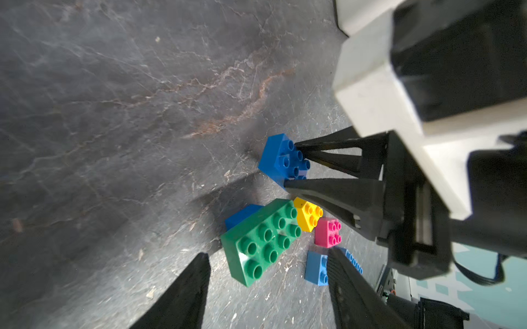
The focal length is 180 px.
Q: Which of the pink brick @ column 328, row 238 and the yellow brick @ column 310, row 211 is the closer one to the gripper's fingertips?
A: yellow brick
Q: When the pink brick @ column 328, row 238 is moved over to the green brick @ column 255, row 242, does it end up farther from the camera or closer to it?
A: closer
